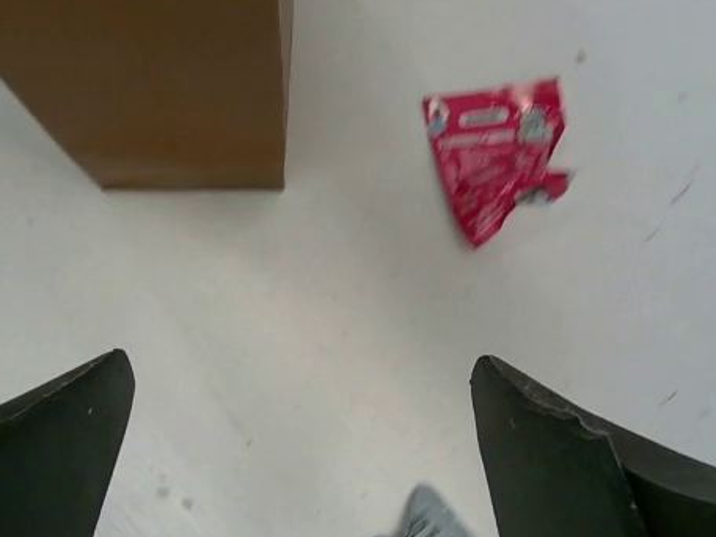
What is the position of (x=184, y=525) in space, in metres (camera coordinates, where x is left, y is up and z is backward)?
(0.098, -0.145, -0.334)

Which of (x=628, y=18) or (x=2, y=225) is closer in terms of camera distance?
(x=2, y=225)

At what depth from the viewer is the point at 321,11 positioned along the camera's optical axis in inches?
16.14

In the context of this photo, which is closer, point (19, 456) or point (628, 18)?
point (19, 456)

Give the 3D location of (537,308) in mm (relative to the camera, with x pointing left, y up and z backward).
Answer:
(-111, -25, -386)

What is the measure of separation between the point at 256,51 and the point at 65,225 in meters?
0.200

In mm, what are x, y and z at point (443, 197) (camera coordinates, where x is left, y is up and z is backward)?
(-53, 45, -394)

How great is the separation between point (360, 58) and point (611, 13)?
0.179m

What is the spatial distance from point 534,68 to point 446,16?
68 millimetres

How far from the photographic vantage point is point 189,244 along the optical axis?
0.367m

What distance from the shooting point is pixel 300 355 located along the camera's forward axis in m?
0.362

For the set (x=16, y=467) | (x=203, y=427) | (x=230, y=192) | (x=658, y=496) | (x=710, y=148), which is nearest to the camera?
(x=658, y=496)

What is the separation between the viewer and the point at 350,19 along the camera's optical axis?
0.411 meters

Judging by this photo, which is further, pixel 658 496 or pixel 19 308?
pixel 19 308

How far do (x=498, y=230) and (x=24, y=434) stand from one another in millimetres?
317

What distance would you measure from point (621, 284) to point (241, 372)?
24.4 centimetres

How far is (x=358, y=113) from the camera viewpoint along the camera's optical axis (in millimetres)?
398

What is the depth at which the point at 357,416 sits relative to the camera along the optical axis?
0.358m

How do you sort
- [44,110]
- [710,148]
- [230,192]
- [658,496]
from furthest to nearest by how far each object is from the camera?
[710,148] > [230,192] > [44,110] > [658,496]

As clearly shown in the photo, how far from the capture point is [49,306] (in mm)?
349

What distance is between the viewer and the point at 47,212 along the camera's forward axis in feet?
1.183

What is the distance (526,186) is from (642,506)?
0.319 metres

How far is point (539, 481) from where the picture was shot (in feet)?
0.344
